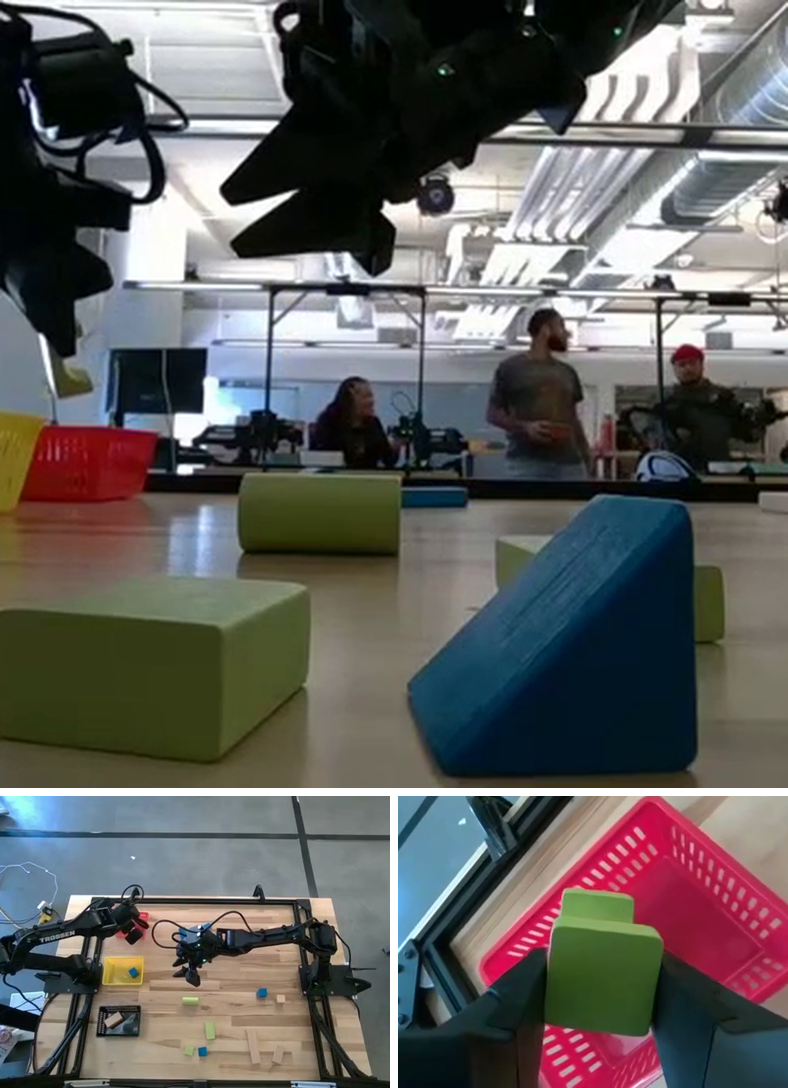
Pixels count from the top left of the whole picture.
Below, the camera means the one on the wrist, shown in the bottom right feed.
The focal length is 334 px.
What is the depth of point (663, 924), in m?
0.222
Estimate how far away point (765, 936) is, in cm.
17.5
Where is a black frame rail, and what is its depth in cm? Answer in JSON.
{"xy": [549, 803], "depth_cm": 26.8}
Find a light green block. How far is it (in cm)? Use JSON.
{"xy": [604, 976], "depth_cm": 8.7}
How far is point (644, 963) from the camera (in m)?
0.085
